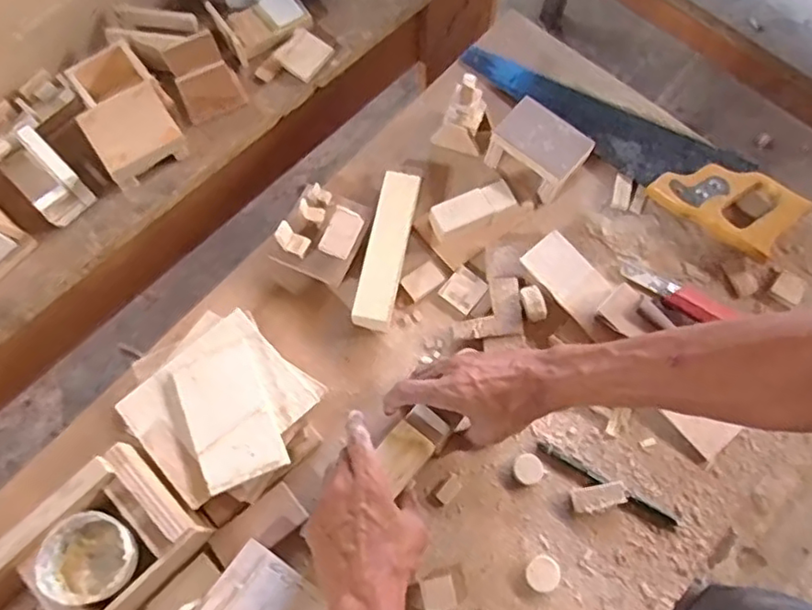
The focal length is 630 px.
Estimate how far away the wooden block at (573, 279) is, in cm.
64.4
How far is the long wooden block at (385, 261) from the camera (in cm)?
64.5
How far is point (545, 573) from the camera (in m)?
0.557
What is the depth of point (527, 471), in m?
0.593
